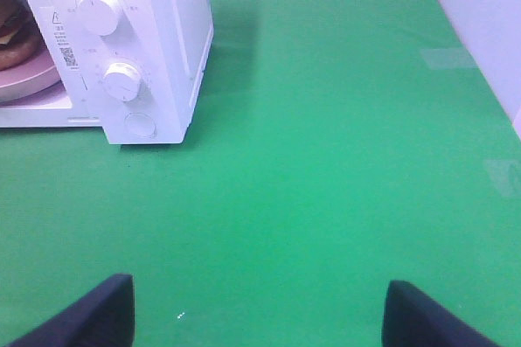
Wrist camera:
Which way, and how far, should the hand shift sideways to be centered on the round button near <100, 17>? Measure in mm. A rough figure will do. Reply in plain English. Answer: It's 142 mm to the left.
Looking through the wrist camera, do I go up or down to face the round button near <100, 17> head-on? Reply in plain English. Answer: The gripper should go up.
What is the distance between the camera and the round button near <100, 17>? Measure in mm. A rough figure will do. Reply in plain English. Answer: Roughly 405 mm.
